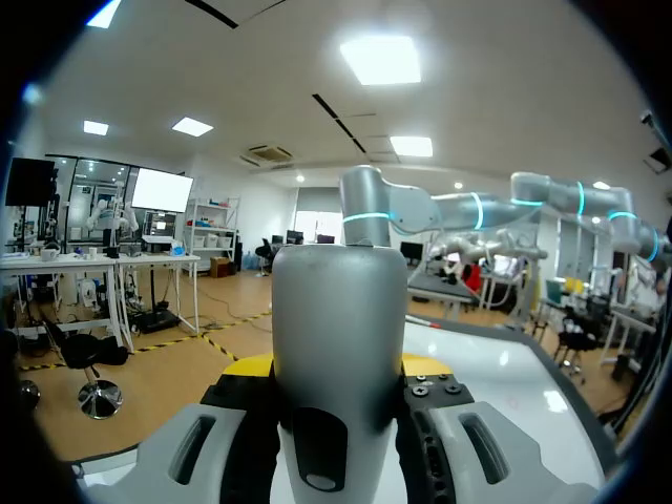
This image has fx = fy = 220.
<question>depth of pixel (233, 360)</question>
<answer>Maybe 4.9 feet.</answer>
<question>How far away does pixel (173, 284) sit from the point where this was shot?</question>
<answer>Around 9.9 feet.</answer>
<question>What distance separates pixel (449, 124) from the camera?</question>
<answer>Somewhere near 7.1 feet.</answer>
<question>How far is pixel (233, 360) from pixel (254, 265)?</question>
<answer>They're about 13.7 feet apart.</answer>
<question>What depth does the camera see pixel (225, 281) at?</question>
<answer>Approximately 12.4 feet.</answer>
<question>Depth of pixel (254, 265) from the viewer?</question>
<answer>Maybe 17.7 feet.</answer>
